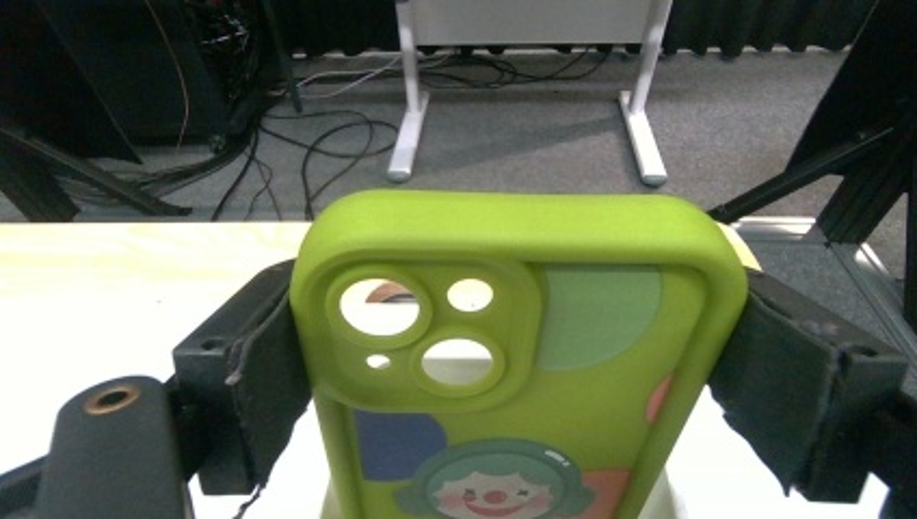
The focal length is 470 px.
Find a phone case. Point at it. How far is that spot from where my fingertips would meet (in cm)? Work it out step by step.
Where the fingertips would meet: at (494, 285), depth ~ 11.2 cm
Phone case: at (517, 318), depth ~ 7.6 cm
Ahead = object depth - fingertip depth = 7.6 - 11.2 = -3.6 cm
Right of the fingertips ~ 0.1 cm
Down from the fingertips ~ 0.3 cm
Distance = sqrt(ahead**2 + right**2 + down**2) = sqrt((-3.6)**2 + 0.1**2 + 0.3**2) = 3.6 cm
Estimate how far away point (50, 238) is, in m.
0.372
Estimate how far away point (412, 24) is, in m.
1.446
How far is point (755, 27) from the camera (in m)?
1.853
